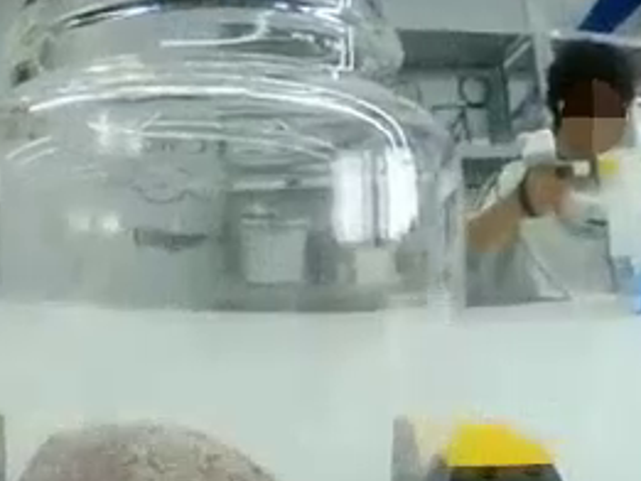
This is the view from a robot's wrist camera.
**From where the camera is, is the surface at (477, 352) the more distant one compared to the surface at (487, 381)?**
Yes.

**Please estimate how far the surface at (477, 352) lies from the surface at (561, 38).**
2.15 metres.

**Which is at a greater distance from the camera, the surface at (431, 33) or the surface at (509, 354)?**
The surface at (431, 33).

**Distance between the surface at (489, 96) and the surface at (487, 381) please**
2.58 metres.

